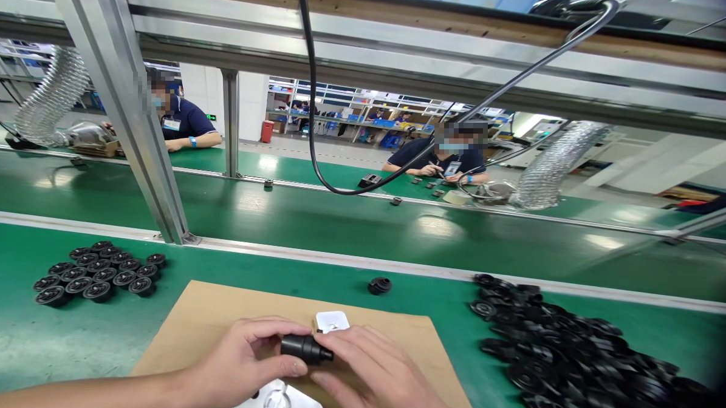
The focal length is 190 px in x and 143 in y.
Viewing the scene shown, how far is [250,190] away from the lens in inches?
24.88

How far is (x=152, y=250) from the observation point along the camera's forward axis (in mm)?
281

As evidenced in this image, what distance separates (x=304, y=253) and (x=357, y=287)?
0.465ft

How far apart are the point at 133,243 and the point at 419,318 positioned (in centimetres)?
62.5

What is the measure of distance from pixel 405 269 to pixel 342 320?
0.851 feet

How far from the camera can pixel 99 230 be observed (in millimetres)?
244

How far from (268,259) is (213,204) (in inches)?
13.13

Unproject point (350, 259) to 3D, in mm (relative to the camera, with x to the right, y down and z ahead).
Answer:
(-32, 179, 497)

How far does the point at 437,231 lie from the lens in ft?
2.794

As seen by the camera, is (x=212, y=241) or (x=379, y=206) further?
(x=379, y=206)

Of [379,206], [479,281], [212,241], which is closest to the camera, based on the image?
[212,241]

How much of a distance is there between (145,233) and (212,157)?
2.742 ft

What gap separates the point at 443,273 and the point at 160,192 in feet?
2.231

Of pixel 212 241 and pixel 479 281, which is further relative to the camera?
pixel 479 281

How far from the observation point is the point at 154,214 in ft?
0.796

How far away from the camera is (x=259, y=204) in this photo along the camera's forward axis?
1.865 feet

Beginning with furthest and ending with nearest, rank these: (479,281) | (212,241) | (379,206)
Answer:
1. (379,206)
2. (479,281)
3. (212,241)

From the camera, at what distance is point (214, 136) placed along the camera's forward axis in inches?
30.12

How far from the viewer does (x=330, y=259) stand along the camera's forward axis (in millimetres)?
466

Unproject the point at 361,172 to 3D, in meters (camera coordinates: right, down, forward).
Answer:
(-0.012, -0.253, 1.219)

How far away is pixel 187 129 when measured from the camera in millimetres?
773

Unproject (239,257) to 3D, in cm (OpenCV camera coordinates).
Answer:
(-25.9, 16.0, 35.6)
